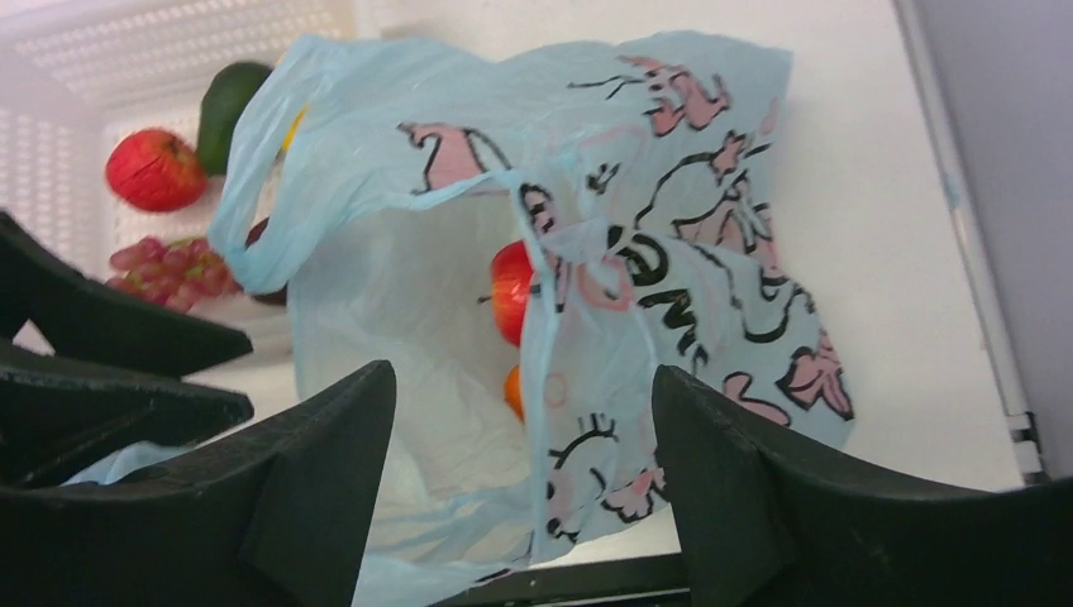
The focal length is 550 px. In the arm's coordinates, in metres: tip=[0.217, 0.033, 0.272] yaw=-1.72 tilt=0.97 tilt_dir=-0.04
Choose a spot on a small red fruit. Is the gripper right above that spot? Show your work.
Small red fruit: pixel (155, 173)
Where the gripper would land: (585, 357)
Gap right in the picture ≈ -0.328 m
Gap up in the picture ≈ 0.142 m
Picture right, in the arm's axes = (cos(yaw), sin(yaw)) = (cos(-1.72), sin(-1.72)) = (-0.149, -0.989)
Picture up, in the arm's axes = (-sin(yaw), cos(yaw)) = (0.989, -0.149)
Move = gap right × picture right + gap up × picture up = -0.328 × (-0.149, -0.989) + 0.142 × (0.989, -0.149) = (0.189, 0.303) m
Target = tip + move = (0.217, 0.033) + (0.189, 0.303) = (0.406, 0.336) m
Distance to move = √(0.189² + 0.303²) = 0.357 m
Lined up (within 0.02 m)? 0.357 ≥ 0.02, so no
